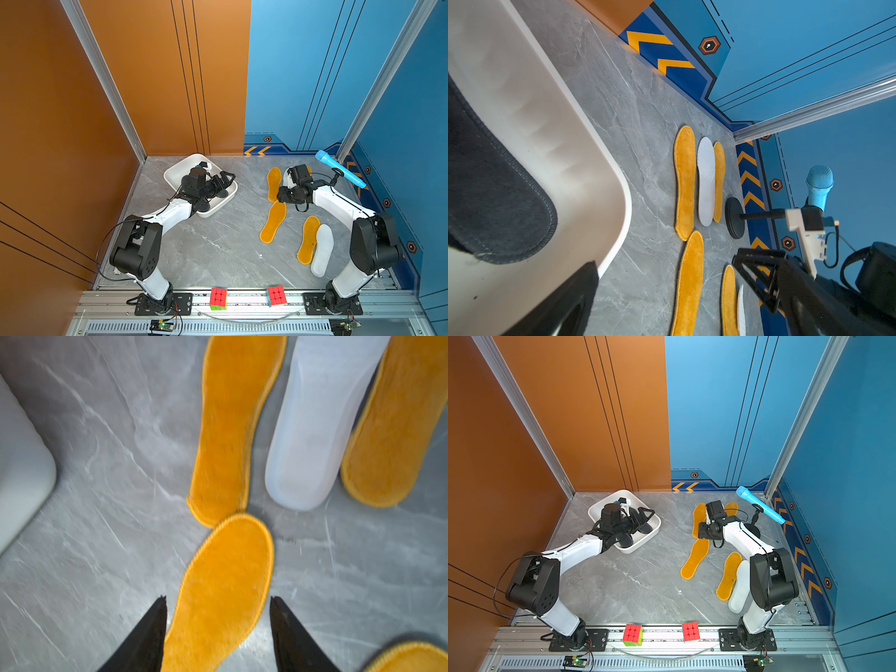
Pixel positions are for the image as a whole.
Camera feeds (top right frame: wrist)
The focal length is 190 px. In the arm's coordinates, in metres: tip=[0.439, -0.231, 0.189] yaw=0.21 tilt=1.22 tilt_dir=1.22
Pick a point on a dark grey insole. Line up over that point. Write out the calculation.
Dark grey insole: pixel (485, 189)
Going straight down, the gripper lands at: (557, 267)
Offset right in the image ≈ -0.065 m
Offset up in the image ≈ 0.052 m
Image right, in the arm's axes = (cos(yaw), sin(yaw)) = (cos(0.21), sin(0.21)) = (0.978, 0.208)
Image up, in the arm's axes = (-sin(yaw), cos(yaw)) = (-0.208, 0.978)
Move = offset right × image right + offset up × image up = -0.065 × (0.978, 0.208) + 0.052 × (-0.208, 0.978) = (-0.074, 0.037) m
Goal = tip + move = (0.439, -0.231) + (-0.074, 0.037) = (0.365, -0.194) m
Distance to move = √((-0.074)² + 0.037²) = 0.083 m
Lined up before the move (within 0.02 m)? 0.083 ≥ 0.02, so no
